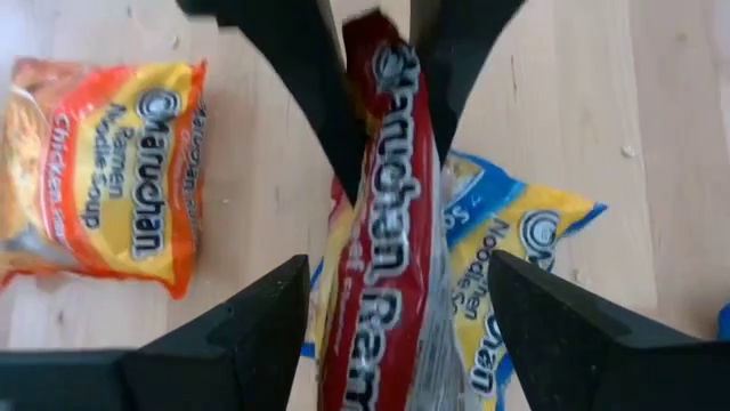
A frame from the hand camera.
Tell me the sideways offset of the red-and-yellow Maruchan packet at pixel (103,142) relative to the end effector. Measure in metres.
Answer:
0.143 to the left
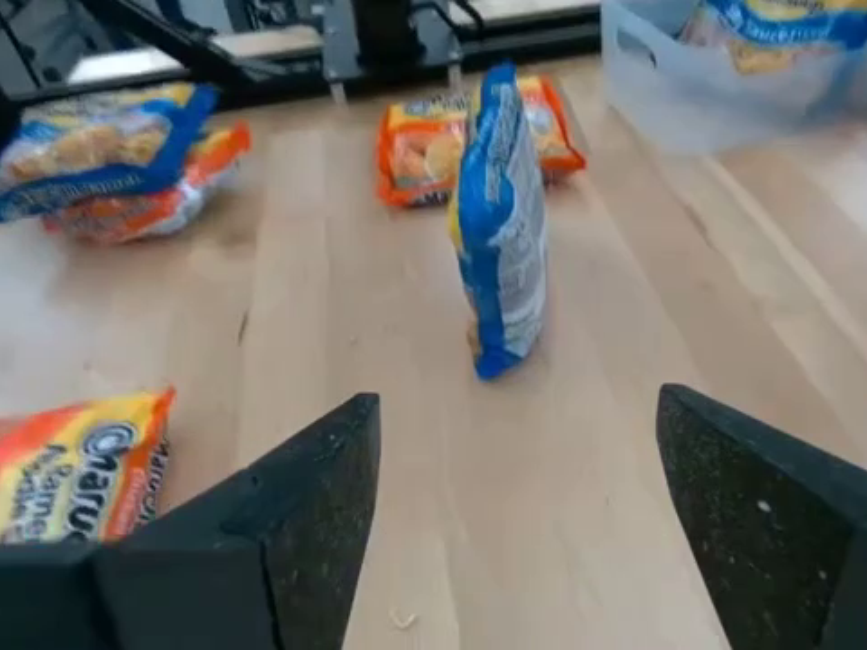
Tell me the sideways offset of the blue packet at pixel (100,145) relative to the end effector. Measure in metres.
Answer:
0.236 to the left
